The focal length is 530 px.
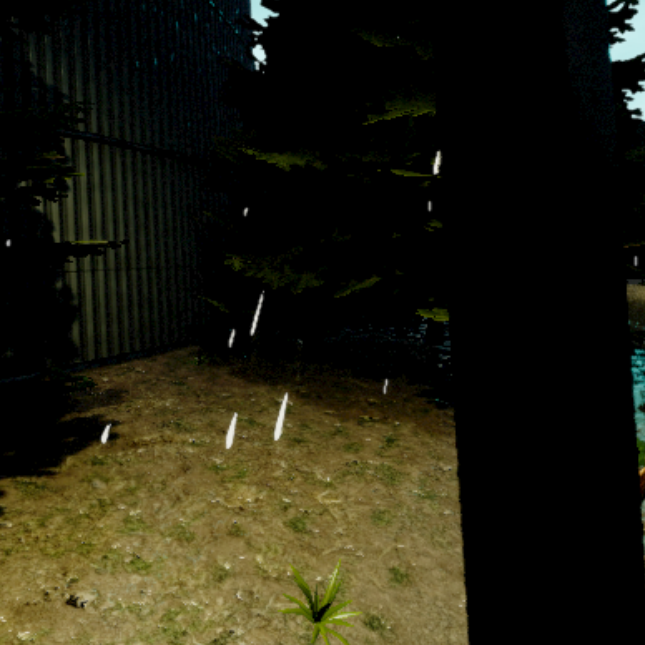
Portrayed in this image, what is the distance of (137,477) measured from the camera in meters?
4.84

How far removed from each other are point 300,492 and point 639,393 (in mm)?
4836

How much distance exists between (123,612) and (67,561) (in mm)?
608

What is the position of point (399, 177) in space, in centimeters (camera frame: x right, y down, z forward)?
(111, -209, 732)

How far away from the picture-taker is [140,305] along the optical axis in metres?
8.25

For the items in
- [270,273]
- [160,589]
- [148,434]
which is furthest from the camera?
[270,273]

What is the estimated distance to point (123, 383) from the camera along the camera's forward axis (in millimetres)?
7090

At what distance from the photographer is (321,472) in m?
5.03

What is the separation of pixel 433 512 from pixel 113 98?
691 cm

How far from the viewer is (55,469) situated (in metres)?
4.88

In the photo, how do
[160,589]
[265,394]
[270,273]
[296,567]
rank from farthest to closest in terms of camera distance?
[270,273], [265,394], [296,567], [160,589]

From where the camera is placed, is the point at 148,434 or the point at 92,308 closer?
the point at 148,434

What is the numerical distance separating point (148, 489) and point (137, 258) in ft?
14.3

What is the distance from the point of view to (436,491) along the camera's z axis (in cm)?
476

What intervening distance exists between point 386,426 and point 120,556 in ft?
9.78

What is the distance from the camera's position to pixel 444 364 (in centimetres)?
825

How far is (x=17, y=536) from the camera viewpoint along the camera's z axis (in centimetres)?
395

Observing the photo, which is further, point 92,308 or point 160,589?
point 92,308

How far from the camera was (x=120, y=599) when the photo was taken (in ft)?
11.4

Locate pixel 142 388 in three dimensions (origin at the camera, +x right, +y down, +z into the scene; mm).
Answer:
(-2126, 735, 6950)

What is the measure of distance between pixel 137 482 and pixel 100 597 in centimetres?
134

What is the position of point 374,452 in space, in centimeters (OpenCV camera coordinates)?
(55, 125, 542)

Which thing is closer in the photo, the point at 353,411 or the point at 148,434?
the point at 148,434
